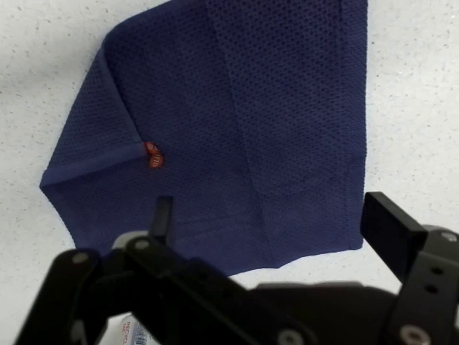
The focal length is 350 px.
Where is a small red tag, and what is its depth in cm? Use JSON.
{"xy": [155, 159], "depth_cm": 36.0}
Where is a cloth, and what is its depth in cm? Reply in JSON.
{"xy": [286, 120], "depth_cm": 34.6}
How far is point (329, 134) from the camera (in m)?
0.354
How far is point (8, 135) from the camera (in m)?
0.351
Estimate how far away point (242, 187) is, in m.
0.388
